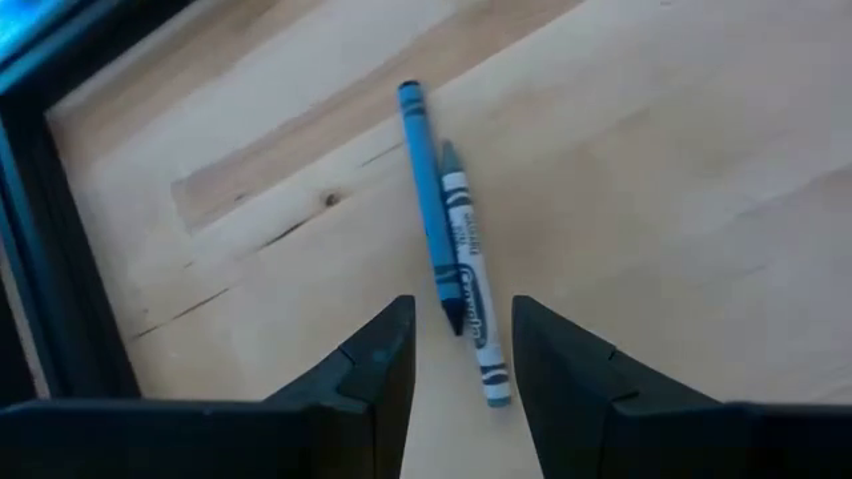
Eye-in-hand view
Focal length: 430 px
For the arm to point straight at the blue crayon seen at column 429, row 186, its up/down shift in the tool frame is 2.2 cm up.
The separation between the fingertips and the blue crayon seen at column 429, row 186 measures 5.8 cm.
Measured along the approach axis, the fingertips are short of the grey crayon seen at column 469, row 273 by 3.8 cm.
